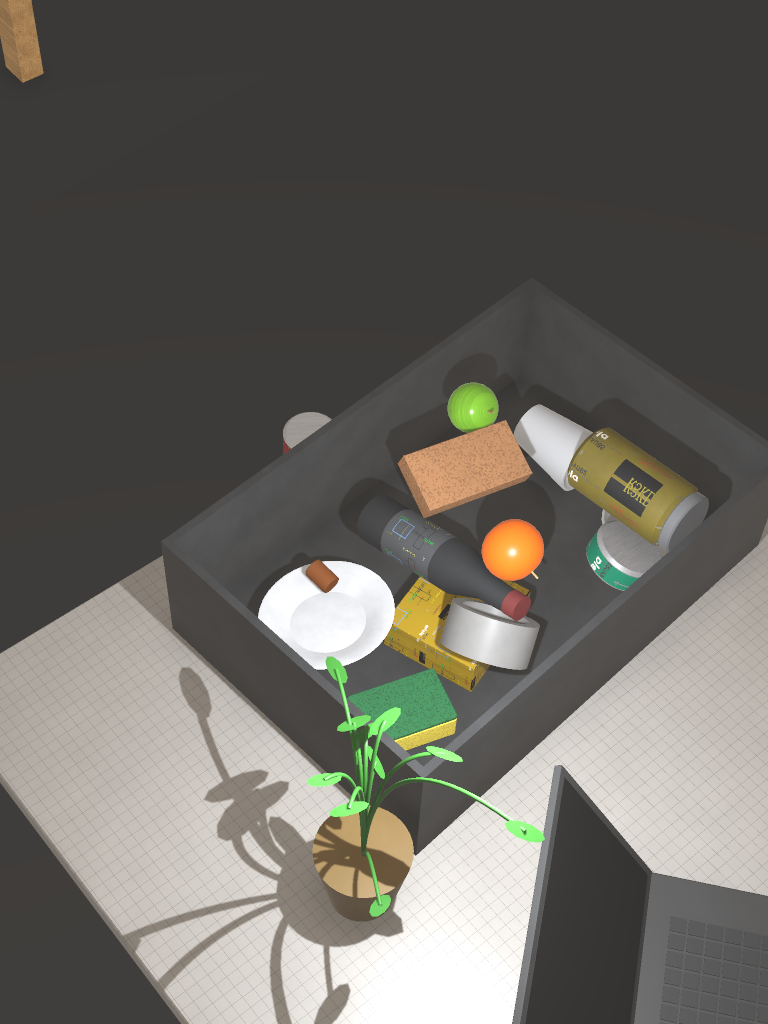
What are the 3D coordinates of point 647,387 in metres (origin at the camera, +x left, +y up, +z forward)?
(-0.319, 0.151, 1.951)

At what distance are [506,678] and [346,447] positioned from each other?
33.0cm

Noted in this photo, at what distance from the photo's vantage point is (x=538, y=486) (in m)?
2.02

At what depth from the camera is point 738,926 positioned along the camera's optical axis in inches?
65.39

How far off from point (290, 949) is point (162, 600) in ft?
1.51

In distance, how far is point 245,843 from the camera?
5.627 ft

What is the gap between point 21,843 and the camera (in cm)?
260.5

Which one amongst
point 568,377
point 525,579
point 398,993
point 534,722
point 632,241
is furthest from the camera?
point 632,241

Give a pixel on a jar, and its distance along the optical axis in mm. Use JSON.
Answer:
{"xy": [636, 489], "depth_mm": 1834}

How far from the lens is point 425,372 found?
1937 millimetres

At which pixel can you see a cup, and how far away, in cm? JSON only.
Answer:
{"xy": [550, 441], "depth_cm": 198.0}

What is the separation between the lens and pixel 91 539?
117.43 inches

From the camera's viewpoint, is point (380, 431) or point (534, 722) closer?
point (534, 722)

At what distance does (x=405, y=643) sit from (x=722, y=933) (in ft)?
1.54

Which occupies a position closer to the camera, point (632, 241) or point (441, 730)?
point (441, 730)

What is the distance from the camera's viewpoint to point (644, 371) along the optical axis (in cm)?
193.7

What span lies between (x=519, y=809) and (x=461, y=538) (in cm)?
36.9

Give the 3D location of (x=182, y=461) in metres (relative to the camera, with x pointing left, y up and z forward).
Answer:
(0.389, 0.097, 3.103)

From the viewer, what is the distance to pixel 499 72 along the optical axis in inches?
152.43
